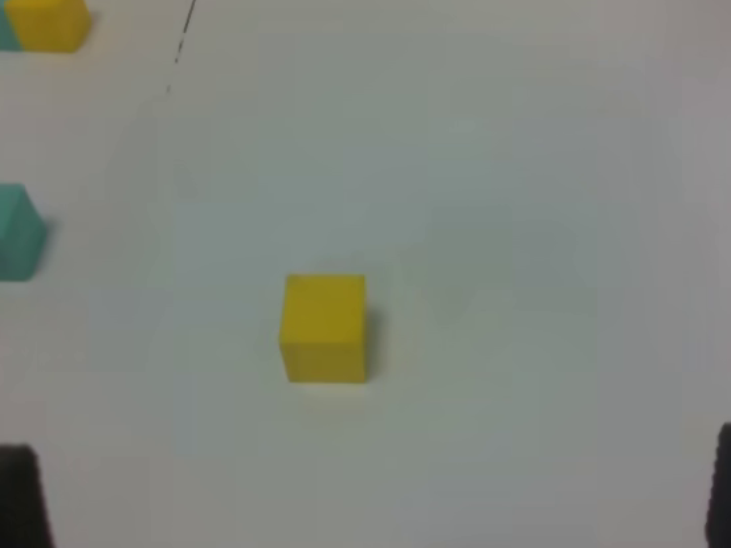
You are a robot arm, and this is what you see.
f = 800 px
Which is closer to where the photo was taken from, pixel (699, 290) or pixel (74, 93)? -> pixel (699, 290)
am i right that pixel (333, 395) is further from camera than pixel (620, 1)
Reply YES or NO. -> NO
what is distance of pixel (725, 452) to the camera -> approx. 0.116 m
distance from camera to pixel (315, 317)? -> approx. 0.386 m
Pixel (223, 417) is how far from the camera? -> approx. 0.396 m
